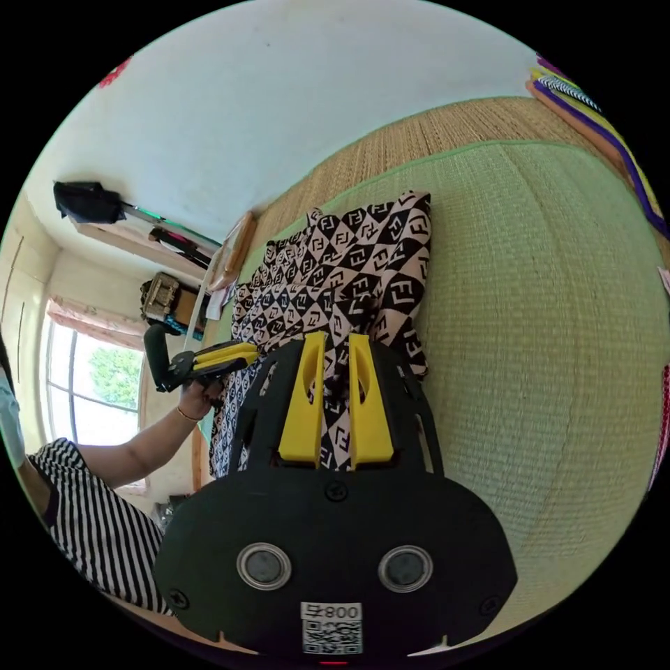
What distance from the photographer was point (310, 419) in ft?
0.231

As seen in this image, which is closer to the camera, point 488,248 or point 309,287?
point 488,248

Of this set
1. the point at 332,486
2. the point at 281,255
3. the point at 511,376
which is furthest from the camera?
the point at 281,255

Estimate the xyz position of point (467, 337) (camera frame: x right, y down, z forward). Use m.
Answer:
(0.104, -0.003, 0.135)

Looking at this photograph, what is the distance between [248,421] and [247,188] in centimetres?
79.6

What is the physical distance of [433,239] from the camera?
0.572 feet

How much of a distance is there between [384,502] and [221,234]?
1.171 m

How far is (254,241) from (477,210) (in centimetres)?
67.2

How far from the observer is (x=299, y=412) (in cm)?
7.3

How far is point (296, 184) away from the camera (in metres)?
0.502

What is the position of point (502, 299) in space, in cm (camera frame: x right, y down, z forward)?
(13.0, -3.3, 11.9)

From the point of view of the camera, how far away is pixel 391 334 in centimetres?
15.3

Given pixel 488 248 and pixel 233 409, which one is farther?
pixel 233 409

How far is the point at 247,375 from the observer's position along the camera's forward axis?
0.375 meters

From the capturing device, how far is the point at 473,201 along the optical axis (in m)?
0.145

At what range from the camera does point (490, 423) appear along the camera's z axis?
107 millimetres

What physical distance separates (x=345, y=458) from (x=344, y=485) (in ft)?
0.477

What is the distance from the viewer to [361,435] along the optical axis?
2.59 inches

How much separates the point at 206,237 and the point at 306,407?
4.027 feet

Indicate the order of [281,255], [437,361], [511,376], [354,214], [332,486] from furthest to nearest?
[281,255]
[354,214]
[437,361]
[511,376]
[332,486]

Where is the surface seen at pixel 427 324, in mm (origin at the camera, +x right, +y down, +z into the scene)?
(81, -14, 163)

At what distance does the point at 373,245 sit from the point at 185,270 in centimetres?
200.8

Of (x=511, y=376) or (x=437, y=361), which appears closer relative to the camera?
(x=511, y=376)
